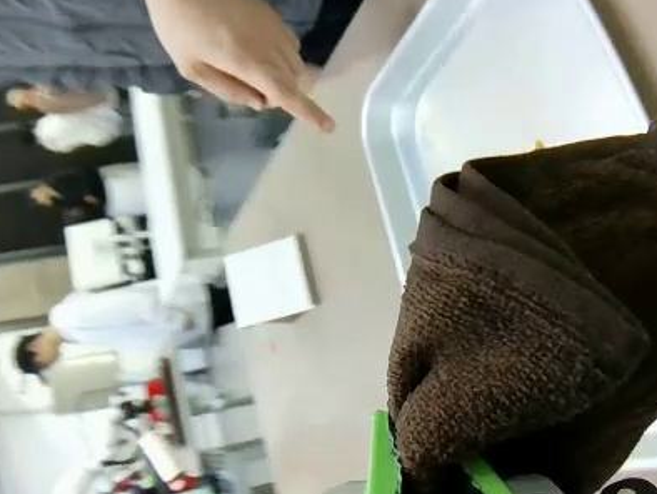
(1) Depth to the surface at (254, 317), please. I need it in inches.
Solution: About 32.9 in.
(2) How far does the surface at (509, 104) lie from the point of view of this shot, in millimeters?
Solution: About 418 mm.
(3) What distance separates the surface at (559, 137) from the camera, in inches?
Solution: About 14.8 in.
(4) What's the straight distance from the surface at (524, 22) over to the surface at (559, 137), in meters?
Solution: About 0.085 m.
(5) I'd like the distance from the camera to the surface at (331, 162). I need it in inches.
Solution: About 28.2 in.
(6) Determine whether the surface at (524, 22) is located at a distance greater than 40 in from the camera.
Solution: No.
